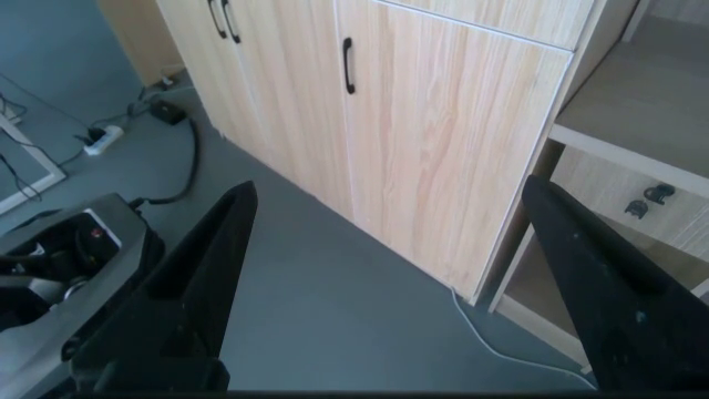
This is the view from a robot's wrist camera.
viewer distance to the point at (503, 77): 552 millimeters
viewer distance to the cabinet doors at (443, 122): 673 millimeters
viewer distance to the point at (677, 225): 537 millimeters
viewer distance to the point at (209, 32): 981 millimeters
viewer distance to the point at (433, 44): 590 millimeters
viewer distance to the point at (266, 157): 1237 millimeters
